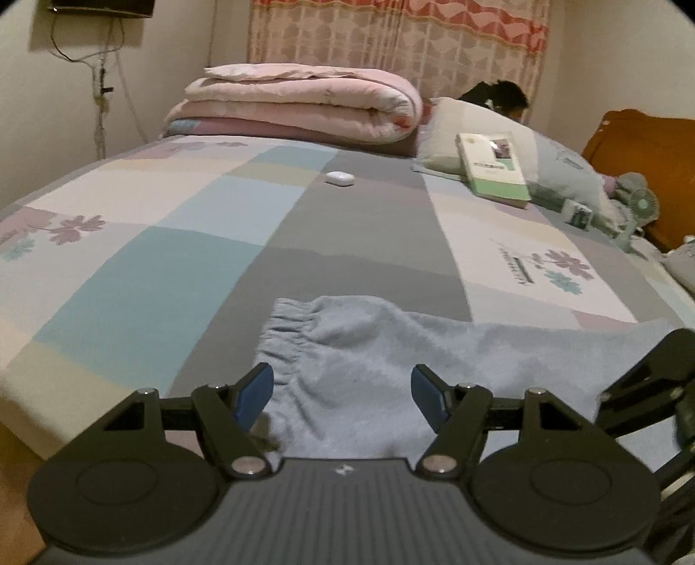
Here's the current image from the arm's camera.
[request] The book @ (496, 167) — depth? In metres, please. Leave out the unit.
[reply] 0.779
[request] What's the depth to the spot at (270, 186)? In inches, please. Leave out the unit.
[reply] 21.9
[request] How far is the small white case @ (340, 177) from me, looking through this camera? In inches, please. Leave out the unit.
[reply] 23.9
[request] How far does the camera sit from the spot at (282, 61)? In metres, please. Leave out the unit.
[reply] 2.089
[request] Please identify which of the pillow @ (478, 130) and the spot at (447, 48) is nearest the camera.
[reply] pillow @ (478, 130)
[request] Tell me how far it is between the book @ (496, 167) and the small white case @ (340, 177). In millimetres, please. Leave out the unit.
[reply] 465
